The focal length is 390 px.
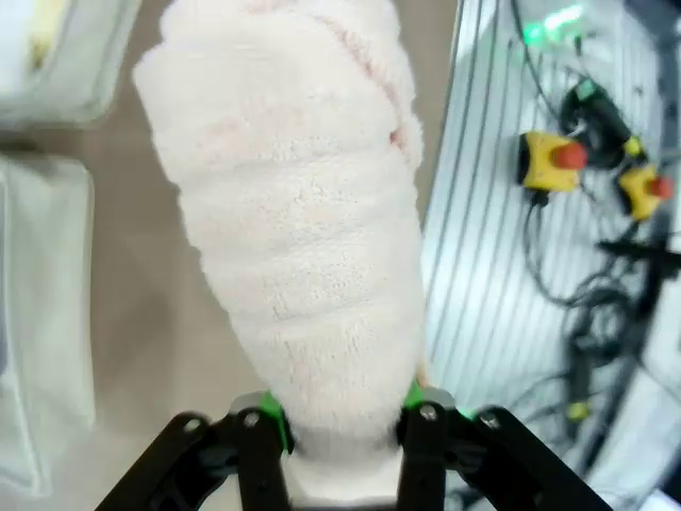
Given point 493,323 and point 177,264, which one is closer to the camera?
point 177,264

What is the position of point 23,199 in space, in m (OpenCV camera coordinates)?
(-0.212, -0.042, 0.196)

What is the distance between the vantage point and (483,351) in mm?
563

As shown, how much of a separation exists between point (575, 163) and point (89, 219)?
1.854 feet

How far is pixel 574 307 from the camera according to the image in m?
0.575

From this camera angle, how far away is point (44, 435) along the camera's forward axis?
8.95 inches

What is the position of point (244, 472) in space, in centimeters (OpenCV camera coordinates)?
(-2.4, 5.3, 8.5)

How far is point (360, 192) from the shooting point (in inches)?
3.55

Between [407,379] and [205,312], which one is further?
[205,312]

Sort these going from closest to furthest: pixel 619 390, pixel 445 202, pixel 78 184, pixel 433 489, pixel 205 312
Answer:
pixel 433 489 → pixel 78 184 → pixel 205 312 → pixel 445 202 → pixel 619 390

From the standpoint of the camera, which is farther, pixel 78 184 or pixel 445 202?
pixel 445 202

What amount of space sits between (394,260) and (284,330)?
0.034 metres

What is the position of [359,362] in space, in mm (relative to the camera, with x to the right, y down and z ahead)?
(5, 27, 101)

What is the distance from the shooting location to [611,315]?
0.580 m

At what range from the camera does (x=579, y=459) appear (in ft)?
2.123

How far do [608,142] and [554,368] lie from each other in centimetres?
40.1

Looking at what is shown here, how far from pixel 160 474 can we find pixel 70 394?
0.299m

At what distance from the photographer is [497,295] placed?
0.552 metres

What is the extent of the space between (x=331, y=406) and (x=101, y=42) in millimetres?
315

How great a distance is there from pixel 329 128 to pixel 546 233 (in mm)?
568

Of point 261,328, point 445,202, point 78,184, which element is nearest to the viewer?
point 261,328

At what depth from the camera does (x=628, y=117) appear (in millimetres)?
539

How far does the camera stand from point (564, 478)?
0.242 feet
